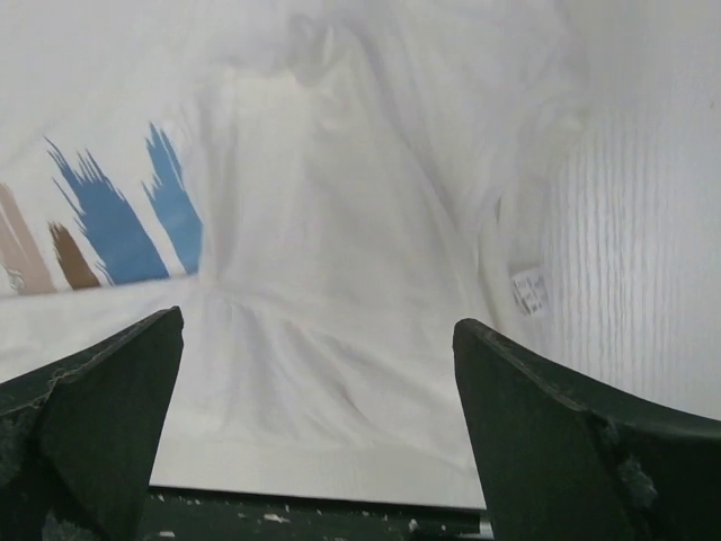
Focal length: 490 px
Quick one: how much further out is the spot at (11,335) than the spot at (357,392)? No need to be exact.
2 inches
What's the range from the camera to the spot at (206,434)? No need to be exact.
13 inches
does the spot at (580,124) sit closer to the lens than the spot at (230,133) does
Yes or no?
yes
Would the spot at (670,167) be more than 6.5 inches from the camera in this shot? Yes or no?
yes
